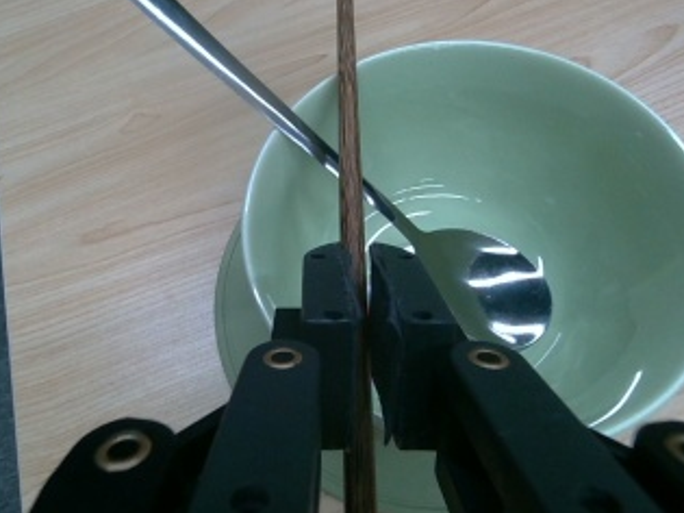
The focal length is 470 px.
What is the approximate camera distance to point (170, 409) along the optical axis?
0.173 meters

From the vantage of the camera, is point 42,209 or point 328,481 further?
point 42,209

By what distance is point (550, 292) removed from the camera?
16.4 centimetres

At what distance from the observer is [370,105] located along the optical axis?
0.519 ft

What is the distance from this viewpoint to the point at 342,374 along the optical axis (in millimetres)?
79

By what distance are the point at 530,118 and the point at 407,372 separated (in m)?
0.116

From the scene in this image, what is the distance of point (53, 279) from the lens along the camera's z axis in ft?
0.648

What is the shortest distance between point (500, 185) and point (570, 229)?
0.096 ft

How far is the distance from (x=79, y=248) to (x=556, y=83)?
0.651ft

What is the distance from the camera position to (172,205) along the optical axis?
21.2 centimetres

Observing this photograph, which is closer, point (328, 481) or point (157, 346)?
point (328, 481)

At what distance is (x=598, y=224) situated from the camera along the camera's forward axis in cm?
15.7

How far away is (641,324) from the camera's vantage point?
0.131 m

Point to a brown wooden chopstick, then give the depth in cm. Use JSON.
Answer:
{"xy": [348, 127], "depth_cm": 11.3}

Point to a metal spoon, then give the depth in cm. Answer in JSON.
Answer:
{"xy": [491, 281], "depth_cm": 15.5}

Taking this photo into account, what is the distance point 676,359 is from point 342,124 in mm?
93

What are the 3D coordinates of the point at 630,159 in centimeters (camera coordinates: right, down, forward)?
(8.3, -2.8, 14.2)

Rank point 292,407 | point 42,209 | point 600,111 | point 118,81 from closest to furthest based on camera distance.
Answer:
point 292,407 → point 600,111 → point 42,209 → point 118,81

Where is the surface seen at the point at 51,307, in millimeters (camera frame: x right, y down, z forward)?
(-124, 22, 192)
